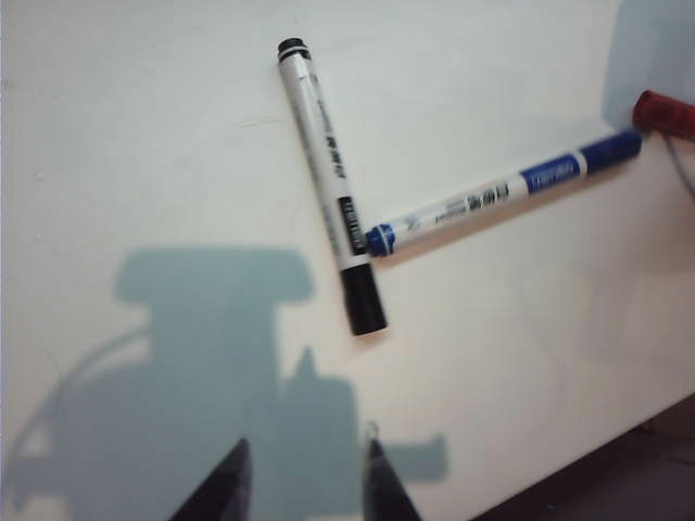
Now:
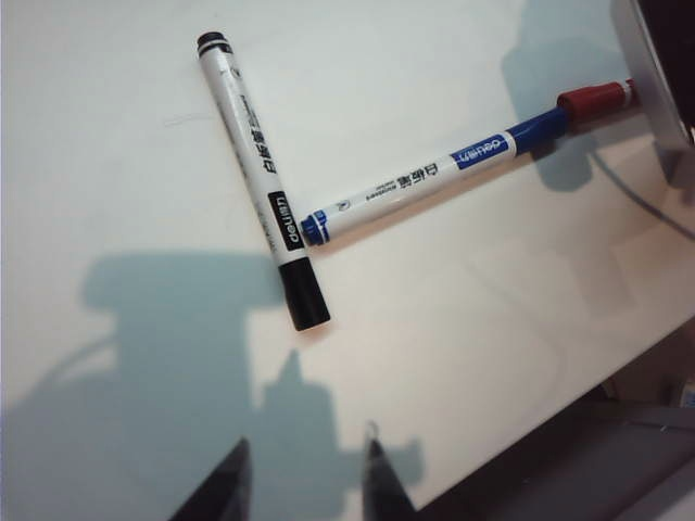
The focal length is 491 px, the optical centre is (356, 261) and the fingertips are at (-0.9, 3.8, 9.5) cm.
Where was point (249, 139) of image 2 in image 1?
[322, 144]
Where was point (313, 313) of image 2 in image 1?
[371, 319]
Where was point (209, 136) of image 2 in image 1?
[282, 139]
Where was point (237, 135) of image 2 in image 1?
[310, 140]
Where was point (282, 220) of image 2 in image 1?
[348, 226]
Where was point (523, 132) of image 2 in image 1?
[596, 155]
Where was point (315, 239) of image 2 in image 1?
[379, 250]
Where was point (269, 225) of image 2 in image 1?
[335, 229]
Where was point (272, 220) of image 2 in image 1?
[337, 225]
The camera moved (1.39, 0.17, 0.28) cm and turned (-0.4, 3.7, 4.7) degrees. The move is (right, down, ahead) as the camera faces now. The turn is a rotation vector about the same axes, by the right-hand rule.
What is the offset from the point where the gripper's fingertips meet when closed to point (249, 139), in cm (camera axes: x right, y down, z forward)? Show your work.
Same point in image 1: (322, 144)
Lens distortion: small
Corrected for the turn = (322, 144) rotated by (0.4, -3.7, -4.7) degrees = (280, 144)
Shift in x = 280 - 249 = 31 px
Pixels from centre = 280 - 356 = -76 px
Depth = (focal length * move right - pixels from centre * move ahead) / shift = (491 * 1.39 - (-76) * 0.28) / 31 = (682.49 - (-21.28)) / 31 = 703.77 / 31 = 22.7 cm
Right of the camera = (x - centre x) * depth / focal length = (249 - 356) * 22.7 / 491 = -4.9 cm
Down from the camera = (y - centre y) * depth / focal length = (139 - 261) * 22.7 / 491 = -5.6 cm
Offset = (right, down, depth) - fingertips = (-4.9, -5.6, 22.7) - (-0.9, 3.8, 9.5) = (-4.0, -9.4, 13.2) cm
Between the fingers? no
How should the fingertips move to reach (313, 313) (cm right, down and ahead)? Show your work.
Same point in image 1: (371, 319)
Lens distortion: small
Corrected for the turn = (371, 319) rotated by (0.4, -3.7, -4.7) degrees = (344, 315)
Shift in x = 344 - 313 = 31 px
Pixels from centre = 344 - 356 = -12 px
Depth = (focal length * move right - pixels from centre * move ahead) / shift = (491 * 1.39 - (-12) * 0.28) / 31 = (682.49 - (-3.36)) / 31 = 685.85 / 31 = 22.1 cm
Right of the camera = (x - centre x) * depth / focal length = (313 - 356) * 22.1 / 491 = -1.9 cm
Down from the camera = (y - centre y) * depth / focal length = (313 - 261) * 22.1 / 491 = 2.3 cm
Offset = (right, down, depth) - fingertips = (-1.9, 2.3, 22.1) - (-0.9, 3.8, 9.5) = (-1.0, -1.5, 12.6) cm
Between the fingers? no
